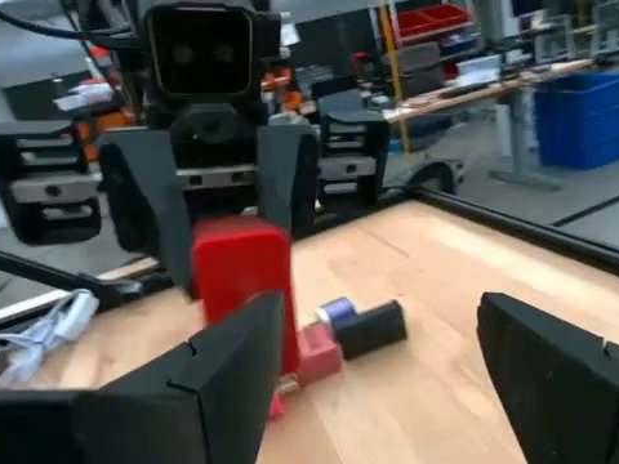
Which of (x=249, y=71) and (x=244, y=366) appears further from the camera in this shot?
(x=249, y=71)

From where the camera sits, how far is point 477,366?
314 millimetres

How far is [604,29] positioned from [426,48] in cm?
331.6

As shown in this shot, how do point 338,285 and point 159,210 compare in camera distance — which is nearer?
point 159,210

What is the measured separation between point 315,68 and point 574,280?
4.83m

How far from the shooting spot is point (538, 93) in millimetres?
2963

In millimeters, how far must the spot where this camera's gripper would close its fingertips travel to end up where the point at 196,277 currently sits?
52

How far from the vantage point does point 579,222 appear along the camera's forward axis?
2.24m

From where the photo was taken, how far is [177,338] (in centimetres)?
49.0

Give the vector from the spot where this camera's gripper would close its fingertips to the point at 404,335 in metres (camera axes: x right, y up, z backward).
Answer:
(0.067, -0.074, -0.260)

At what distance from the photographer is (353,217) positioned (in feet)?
2.28

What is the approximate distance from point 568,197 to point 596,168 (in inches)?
23.03

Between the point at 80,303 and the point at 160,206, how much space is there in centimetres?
47.6

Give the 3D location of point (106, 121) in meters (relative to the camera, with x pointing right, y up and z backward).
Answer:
(-1.161, 0.633, -2.465)

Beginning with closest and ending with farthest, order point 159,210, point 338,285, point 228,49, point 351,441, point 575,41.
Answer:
point 159,210, point 228,49, point 351,441, point 338,285, point 575,41

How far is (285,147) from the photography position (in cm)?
19.2

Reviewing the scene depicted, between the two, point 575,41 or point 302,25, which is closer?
point 302,25

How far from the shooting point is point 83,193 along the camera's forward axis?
0.19 meters

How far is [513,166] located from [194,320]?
327.9 cm

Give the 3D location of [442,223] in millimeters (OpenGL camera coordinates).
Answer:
(191, 12, -584)

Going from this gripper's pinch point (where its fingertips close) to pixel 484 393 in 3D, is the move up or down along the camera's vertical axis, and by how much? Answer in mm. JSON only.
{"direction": "down", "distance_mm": 97}

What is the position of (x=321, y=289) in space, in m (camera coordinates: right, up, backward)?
(0.016, -0.069, -0.502)

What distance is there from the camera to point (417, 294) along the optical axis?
0.43 meters

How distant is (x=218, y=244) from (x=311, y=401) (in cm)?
25.2

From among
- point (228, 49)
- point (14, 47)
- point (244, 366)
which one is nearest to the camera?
point (244, 366)

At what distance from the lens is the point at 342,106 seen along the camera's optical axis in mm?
2251

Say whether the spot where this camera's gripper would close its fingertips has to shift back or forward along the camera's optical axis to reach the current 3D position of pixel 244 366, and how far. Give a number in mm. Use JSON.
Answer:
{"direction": "back", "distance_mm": 32}
